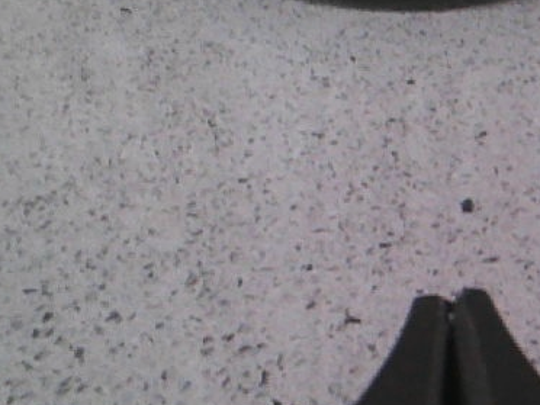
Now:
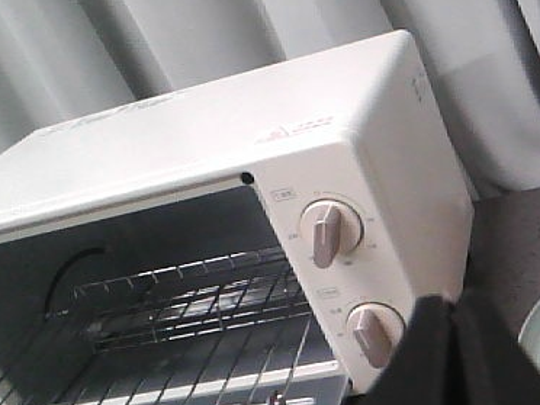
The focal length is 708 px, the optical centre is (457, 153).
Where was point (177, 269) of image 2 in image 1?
out of view
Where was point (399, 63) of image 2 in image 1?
out of view
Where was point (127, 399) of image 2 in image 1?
out of view
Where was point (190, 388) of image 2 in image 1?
out of view
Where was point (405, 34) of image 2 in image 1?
out of view
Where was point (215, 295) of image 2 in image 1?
out of view
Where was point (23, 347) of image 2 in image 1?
out of view
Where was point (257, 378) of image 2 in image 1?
out of view
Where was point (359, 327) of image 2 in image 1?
out of view
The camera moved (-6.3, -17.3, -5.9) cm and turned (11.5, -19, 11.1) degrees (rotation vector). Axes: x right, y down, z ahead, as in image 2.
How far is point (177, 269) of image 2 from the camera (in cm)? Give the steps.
Same point in image 1: out of view, so can't triangulate
Depth by eye ≈ 66.0 cm
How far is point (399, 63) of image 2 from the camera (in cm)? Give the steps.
Same point in image 1: out of view, so can't triangulate
Depth by eye ≈ 50.2 cm
